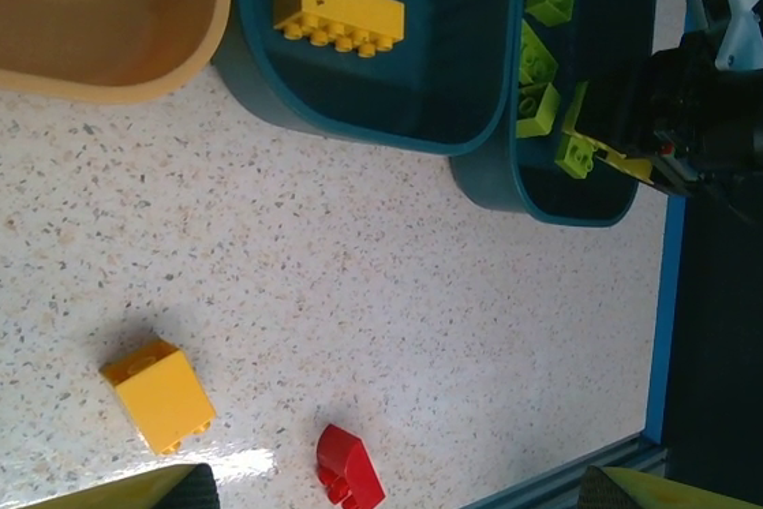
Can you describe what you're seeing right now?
I see a speckled tabletop with a few toy bricks on it, some bins holding more bricks along the top, and a dark robotic gripper reaching over one of the bins.
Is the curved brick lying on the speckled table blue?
No, it's red.
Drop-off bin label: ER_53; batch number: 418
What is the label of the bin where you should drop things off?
The drop-off bin label is ER_53.
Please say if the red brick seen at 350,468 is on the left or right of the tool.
left
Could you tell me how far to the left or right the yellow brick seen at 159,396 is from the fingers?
left by 10.5 cm
